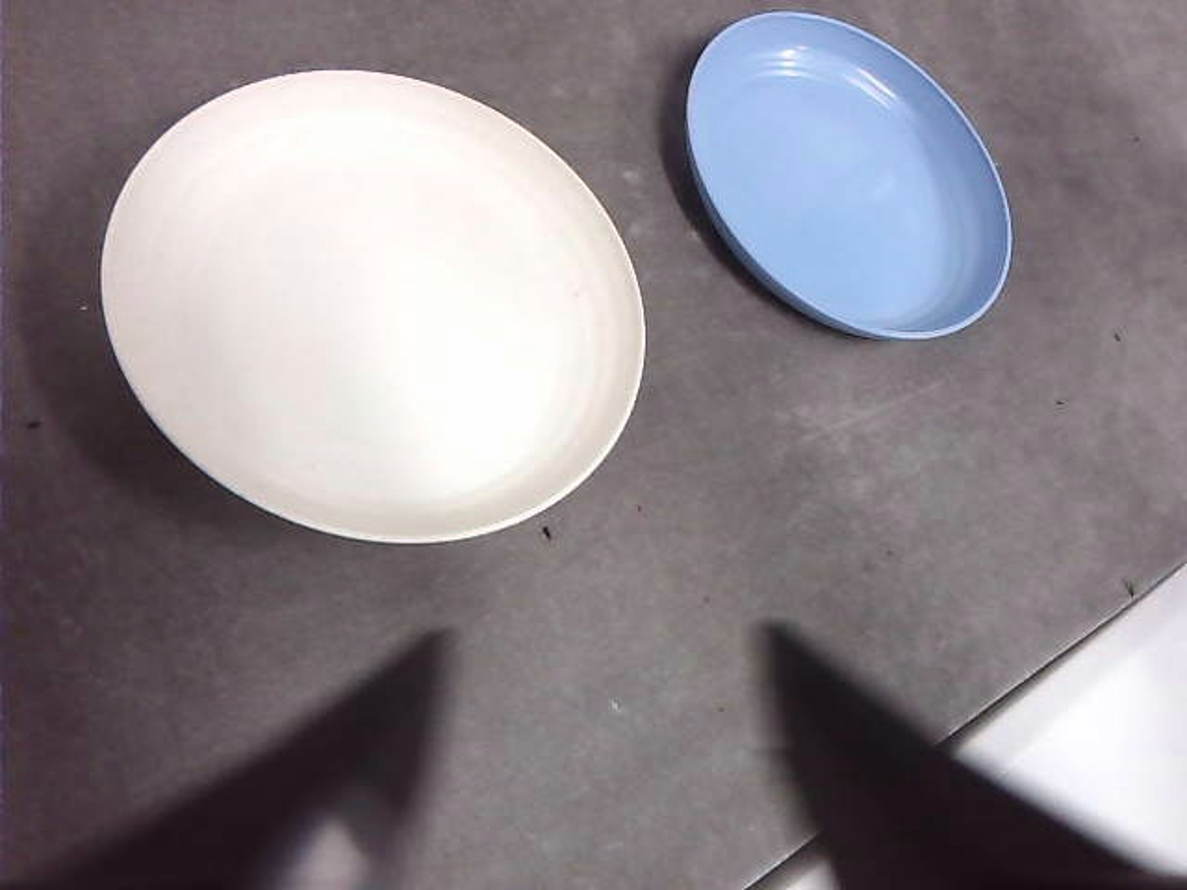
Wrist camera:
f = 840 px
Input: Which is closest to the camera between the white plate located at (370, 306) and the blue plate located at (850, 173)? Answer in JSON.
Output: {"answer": "white plate"}
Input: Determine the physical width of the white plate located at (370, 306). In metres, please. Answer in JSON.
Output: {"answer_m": 0.200}
